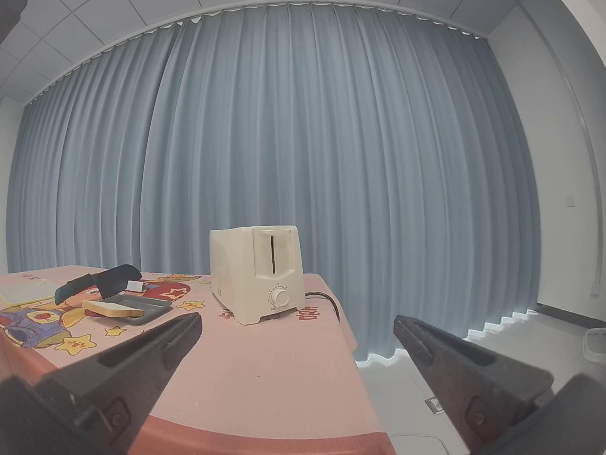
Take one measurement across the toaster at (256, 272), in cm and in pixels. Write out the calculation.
Actual span ~ 15.4 cm
Edges: (251, 226), (261, 318)
Span in the image = sqrt((261 - 251)**2 + (318 - 226)**2) = 93 px
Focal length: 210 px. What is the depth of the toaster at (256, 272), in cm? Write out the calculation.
Distance = focal length * actual span / span in the image = 210 * 15.4 / 93 = 34.8 cm
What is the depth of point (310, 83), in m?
1.24
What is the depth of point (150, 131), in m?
1.18
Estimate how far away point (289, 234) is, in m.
0.37
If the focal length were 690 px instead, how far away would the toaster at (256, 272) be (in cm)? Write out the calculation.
Distance = focal length * actual span / span in the image = 690 * 15.4 / 93 = 114.3 cm
